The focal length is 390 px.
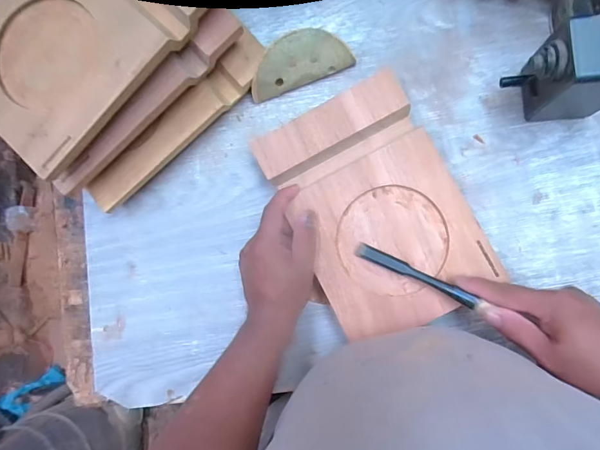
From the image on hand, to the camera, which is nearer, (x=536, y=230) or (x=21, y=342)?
(x=536, y=230)

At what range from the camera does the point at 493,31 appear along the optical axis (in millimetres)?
428

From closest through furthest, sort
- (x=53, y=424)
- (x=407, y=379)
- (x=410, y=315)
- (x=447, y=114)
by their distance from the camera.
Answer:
(x=407, y=379), (x=410, y=315), (x=447, y=114), (x=53, y=424)

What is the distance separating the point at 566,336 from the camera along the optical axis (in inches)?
11.56

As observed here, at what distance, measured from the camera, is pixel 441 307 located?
0.385 metres

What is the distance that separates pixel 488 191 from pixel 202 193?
0.326 meters

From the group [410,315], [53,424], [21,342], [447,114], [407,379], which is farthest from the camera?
[21,342]

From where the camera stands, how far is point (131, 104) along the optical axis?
411 mm

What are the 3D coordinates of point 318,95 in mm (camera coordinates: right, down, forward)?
(23, -151, 456)

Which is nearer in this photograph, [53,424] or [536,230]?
[536,230]

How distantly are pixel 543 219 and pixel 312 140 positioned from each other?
0.262m

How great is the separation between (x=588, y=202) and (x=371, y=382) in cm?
32.5

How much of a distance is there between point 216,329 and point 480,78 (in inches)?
16.28

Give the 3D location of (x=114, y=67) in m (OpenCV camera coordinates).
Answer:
(-0.173, -0.148, 0.378)

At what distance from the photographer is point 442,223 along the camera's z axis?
39.3cm

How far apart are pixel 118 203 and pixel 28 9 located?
0.671 feet

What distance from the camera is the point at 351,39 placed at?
1.494 feet

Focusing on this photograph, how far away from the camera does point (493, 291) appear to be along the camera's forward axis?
0.346 m

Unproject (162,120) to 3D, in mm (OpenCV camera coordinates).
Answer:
(-153, -117, 447)

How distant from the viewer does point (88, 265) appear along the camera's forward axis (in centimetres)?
48.7

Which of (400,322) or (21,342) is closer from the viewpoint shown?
(400,322)

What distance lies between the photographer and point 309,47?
42.4cm

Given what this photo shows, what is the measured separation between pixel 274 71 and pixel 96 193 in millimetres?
243
